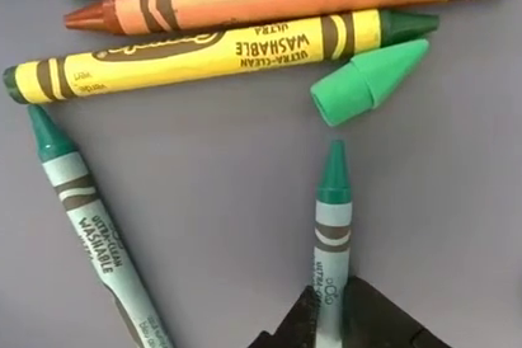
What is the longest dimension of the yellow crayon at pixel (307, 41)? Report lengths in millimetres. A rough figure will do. About 95 mm
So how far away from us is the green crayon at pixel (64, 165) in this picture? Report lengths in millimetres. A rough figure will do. About 102 mm
